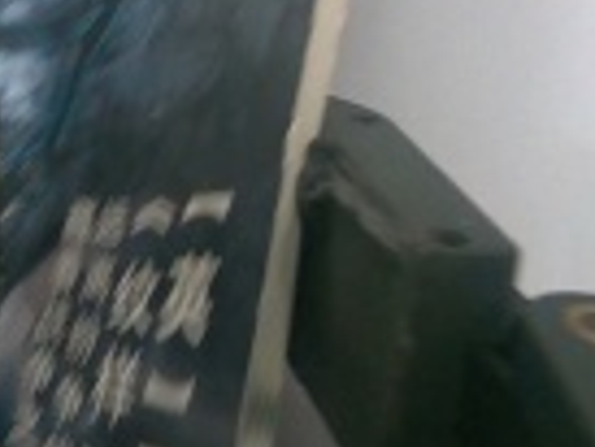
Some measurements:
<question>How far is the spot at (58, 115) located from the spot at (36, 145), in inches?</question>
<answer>around 0.2 in</answer>
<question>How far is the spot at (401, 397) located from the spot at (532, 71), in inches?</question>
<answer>around 2.4 in</answer>
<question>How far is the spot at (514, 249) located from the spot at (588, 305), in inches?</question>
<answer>around 0.3 in</answer>
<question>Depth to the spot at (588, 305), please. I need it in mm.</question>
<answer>around 80 mm</answer>
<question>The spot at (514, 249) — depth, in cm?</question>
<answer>around 7.7 cm</answer>
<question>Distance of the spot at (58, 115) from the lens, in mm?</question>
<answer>around 131 mm</answer>
